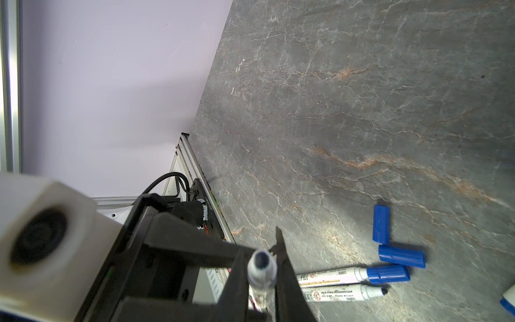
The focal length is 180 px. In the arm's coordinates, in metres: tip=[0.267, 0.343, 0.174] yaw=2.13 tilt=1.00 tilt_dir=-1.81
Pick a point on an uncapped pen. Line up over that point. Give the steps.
Uncapped pen: pixel (261, 269)
Where the gripper would land: (364, 220)
Gap right in the picture ≈ 0.021 m (measured in the arm's xy plane; from this camera angle, the point appears left of the landing spot)
Gap up in the picture ≈ 0.005 m (measured in the arm's xy plane; from this camera angle, the point appears below the landing spot)
Picture right, in the arm's axes = (cos(yaw), sin(yaw)) = (cos(2.13), sin(2.13)) = (-0.531, 0.848)
Picture up, in the arm's axes = (-sin(yaw), cos(yaw)) = (-0.848, -0.531)
Move = gap right × picture right + gap up × picture up = 0.021 × (-0.531, 0.848) + 0.005 × (-0.848, -0.531) = (-0.015, 0.015) m
New position = tip + move = (0.267, 0.343) + (-0.015, 0.015) = (0.252, 0.358) m
Distance to move = √((-0.015)² + 0.015²) = 0.021 m
Lined up already (within 0.02 m)? 0.021 ≥ 0.02, so no
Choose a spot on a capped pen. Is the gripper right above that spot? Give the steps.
Capped pen: pixel (389, 274)
Where the gripper would land: (364, 220)
Gap right in the picture ≈ 0.020 m
Gap up in the picture ≈ -0.043 m
Picture right, in the arm's axes = (cos(yaw), sin(yaw)) = (cos(2.13), sin(2.13)) = (-0.531, 0.848)
Picture up, in the arm's axes = (-sin(yaw), cos(yaw)) = (-0.848, -0.531)
Move = gap right × picture right + gap up × picture up = 0.020 × (-0.531, 0.848) + (-0.043) × (-0.848, -0.531) = (0.026, 0.040) m
New position = tip + move = (0.267, 0.343) + (0.026, 0.040) = (0.293, 0.383) m
Distance to move = √(0.026² + 0.040²) = 0.048 m
Lined up (within 0.02 m)? 0.048 ≥ 0.02, so no
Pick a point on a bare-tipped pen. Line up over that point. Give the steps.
Bare-tipped pen: pixel (342, 293)
Where the gripper would land: (364, 220)
Gap right in the picture ≈ -0.026 m
Gap up in the picture ≈ -0.073 m
Picture right, in the arm's axes = (cos(yaw), sin(yaw)) = (cos(2.13), sin(2.13)) = (-0.531, 0.848)
Picture up, in the arm's axes = (-sin(yaw), cos(yaw)) = (-0.848, -0.531)
Move = gap right × picture right + gap up × picture up = -0.026 × (-0.531, 0.848) + (-0.073) × (-0.848, -0.531) = (0.076, 0.017) m
New position = tip + move = (0.267, 0.343) + (0.076, 0.017) = (0.343, 0.360) m
Distance to move = √(0.076² + 0.017²) = 0.078 m
Lined up already (within 0.02 m)? 0.078 ≥ 0.02, so no
